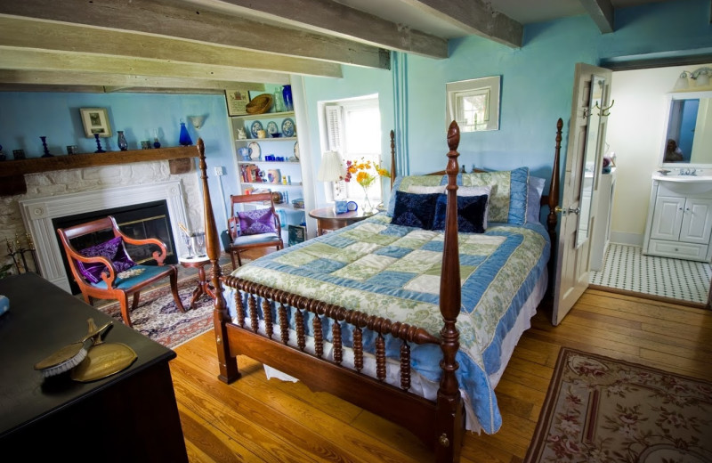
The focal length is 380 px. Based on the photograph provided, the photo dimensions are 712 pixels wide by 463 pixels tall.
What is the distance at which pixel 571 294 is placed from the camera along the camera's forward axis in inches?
122

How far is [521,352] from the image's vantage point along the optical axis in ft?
8.68

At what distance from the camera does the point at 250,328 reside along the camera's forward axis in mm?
2375

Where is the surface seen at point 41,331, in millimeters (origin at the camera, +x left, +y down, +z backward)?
(1176, 374, -1436)

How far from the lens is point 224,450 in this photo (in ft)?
6.44

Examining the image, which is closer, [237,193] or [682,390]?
[682,390]

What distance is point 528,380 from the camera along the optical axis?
2348 millimetres

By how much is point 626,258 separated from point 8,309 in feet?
16.7

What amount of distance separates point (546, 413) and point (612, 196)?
10.9ft

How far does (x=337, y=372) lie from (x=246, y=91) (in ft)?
13.9

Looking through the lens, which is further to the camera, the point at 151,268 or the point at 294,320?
the point at 151,268

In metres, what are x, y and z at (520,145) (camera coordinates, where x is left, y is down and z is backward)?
(-1.43, -0.75, -3.34)

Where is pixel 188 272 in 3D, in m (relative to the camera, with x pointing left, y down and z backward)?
(2.05, 0.50, -4.70)

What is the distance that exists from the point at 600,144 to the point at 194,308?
12.4 feet

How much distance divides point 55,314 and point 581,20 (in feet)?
12.4

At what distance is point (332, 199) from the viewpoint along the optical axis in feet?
15.1

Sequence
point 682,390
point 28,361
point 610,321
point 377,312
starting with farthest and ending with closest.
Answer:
point 610,321, point 682,390, point 377,312, point 28,361

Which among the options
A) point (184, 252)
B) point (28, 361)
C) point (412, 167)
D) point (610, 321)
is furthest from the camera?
point (184, 252)

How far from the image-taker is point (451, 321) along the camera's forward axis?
1.52 m

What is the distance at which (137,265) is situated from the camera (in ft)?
11.5

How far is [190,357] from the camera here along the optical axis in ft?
9.28

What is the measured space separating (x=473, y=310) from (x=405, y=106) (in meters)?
2.59

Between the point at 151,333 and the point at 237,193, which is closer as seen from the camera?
the point at 151,333
